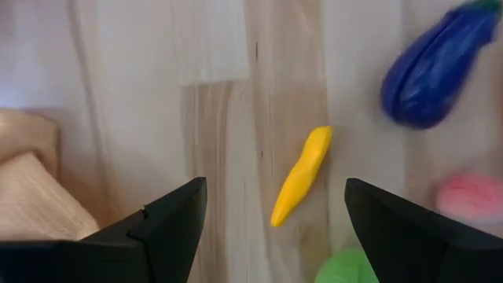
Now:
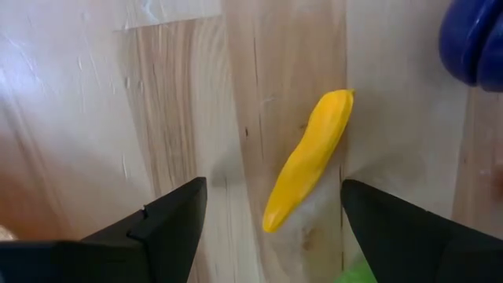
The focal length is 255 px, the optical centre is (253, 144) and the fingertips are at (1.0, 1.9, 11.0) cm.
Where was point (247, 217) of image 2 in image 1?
[259, 217]
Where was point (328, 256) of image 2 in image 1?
[318, 249]
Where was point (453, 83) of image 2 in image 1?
[393, 127]
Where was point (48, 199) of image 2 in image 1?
[109, 201]
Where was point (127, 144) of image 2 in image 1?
[177, 159]
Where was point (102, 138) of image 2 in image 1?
[160, 154]
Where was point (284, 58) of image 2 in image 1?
[288, 107]
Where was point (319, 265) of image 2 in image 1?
[312, 257]
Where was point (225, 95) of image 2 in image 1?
[248, 129]
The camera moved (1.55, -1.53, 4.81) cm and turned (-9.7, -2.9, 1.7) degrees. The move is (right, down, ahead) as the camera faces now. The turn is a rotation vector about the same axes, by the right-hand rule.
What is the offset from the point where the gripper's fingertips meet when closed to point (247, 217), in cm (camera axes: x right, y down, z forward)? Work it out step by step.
In image 1: (259, 217)
Lens distortion: small
With the camera's turn undone = (259, 217) rotated by (9.7, 2.9, -1.7) degrees = (273, 172)
Disparity in y = 172 - 217 = -45 px
Pixels from centre = 172 - 144 = 28 px
Depth = (focal length * move down - pixels from centre * move ahead) / disparity = (255 * (-1.53) - 28 * 4.81) / (-45) = (-390.15 - 134.68) / (-45) = -524.83 / (-45) = 11.7 cm
Right of the camera = (x - centre x) * depth / focal length = (247 - 253) * 11.7 / 255 = -0.3 cm
Down from the camera = (y - centre y) * depth / focal length = (217 - 144) * 11.7 / 255 = 3.3 cm
From the fingertips = (right, down, depth) - fingertips = (-0.3, 3.3, 11.7) - (1.0, 1.9, 11.0) = (-1.3, 1.4, 0.7) cm
Is that point where the fingertips would close? maybe
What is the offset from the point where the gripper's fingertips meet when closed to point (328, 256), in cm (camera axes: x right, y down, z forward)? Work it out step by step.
In image 1: (318, 249)
Lens distortion: small
With the camera's turn undone = (318, 249) rotated by (9.7, 2.9, -1.7) degrees = (331, 200)
Disparity in y = 200 - 256 = -56 px
Pixels from centre = 200 - 144 = 56 px
Depth = (focal length * move down - pixels from centre * move ahead) / disparity = (255 * (-1.53) - 56 * 4.81) / (-56) = (-390.15 - 269.36) / (-56) = -659.51 / (-56) = 11.8 cm
Right of the camera = (x - centre x) * depth / focal length = (328 - 253) * 11.8 / 255 = 3.5 cm
Down from the camera = (y - centre y) * depth / focal length = (256 - 144) * 11.8 / 255 = 5.2 cm
From the fingertips = (right, down, depth) - fingertips = (3.5, 5.2, 11.8) - (1.0, 1.9, 11.0) = (2.5, 3.3, 0.8) cm
Is that point where the fingertips would close? no
